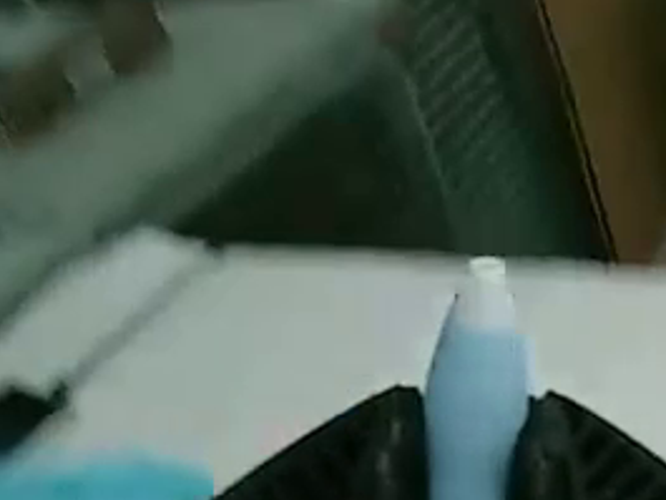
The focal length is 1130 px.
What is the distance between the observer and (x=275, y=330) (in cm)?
70.6

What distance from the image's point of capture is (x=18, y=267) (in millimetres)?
889

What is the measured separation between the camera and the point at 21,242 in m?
0.889

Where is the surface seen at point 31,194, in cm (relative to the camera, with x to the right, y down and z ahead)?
(-22.1, -4.1, 89.5)

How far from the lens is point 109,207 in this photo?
3.096 feet

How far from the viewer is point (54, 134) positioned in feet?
2.977

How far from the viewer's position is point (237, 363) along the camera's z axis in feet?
2.259

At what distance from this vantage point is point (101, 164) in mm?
937

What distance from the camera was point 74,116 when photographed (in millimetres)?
920

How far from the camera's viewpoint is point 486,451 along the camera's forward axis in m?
0.130
